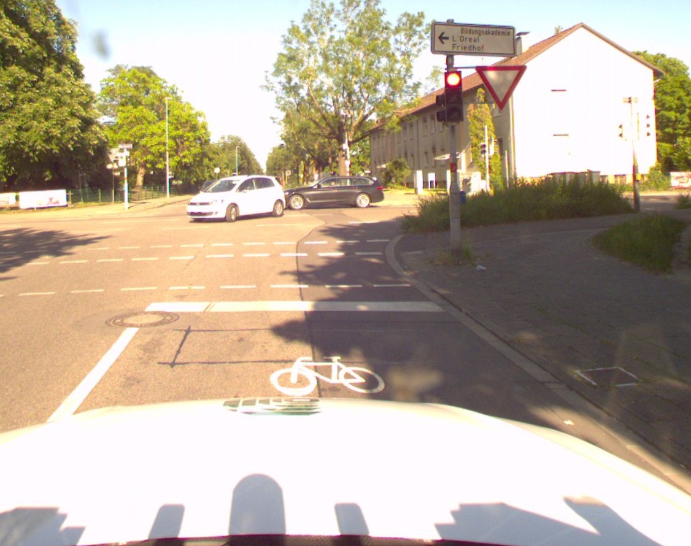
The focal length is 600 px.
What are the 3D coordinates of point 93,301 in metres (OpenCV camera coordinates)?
(-3.18, 0.36, 7.25)

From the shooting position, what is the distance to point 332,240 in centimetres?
1380

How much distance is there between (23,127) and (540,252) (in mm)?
26212

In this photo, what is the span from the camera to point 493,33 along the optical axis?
32.0 ft

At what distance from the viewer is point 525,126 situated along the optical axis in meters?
37.5

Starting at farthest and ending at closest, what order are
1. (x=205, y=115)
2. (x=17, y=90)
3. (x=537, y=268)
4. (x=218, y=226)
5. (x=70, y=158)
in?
(x=205, y=115) → (x=70, y=158) → (x=17, y=90) → (x=218, y=226) → (x=537, y=268)

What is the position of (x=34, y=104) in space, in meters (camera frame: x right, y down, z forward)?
(-14.91, -7.80, 25.85)

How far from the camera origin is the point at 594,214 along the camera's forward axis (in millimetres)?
14955

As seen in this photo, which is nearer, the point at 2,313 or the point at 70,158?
the point at 2,313

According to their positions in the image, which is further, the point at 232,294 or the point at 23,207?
the point at 23,207

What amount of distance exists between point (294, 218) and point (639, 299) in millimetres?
14757

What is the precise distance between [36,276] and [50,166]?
2401cm

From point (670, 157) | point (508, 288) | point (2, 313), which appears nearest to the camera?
point (2, 313)

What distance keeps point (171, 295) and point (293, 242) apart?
5983mm

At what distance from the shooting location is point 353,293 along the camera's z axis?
7874mm

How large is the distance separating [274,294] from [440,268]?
3.10 meters

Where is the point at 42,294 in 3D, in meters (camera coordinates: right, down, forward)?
(-4.18, 0.31, 7.82)

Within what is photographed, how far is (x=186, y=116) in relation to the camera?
49.4 metres

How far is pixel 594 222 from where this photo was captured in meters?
13.2

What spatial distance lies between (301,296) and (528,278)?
304 centimetres

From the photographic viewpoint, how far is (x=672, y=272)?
27.9 ft

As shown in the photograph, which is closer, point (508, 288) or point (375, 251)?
point (508, 288)

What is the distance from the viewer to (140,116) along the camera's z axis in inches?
1870
